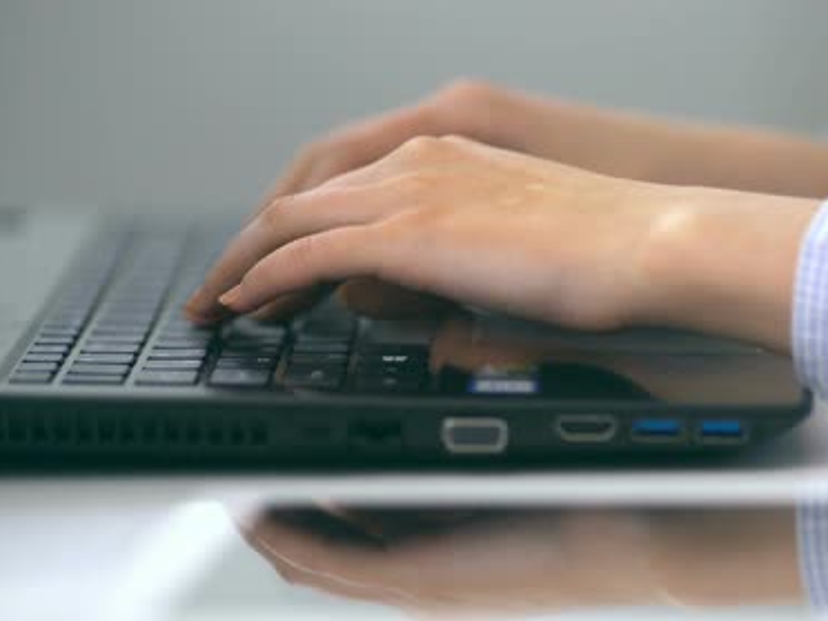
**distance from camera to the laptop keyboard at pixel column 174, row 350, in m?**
It's about 0.702 m away.

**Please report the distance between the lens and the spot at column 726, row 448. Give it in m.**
Estimated at 0.665 m.

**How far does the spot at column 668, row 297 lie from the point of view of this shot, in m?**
That's 0.680 m.

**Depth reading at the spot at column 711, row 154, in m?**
About 0.859 m from the camera.

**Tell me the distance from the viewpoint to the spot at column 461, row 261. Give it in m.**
The camera is 0.694 m from the spot at column 461, row 261.

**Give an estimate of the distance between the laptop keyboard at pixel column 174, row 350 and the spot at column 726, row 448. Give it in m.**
I get 0.167 m.

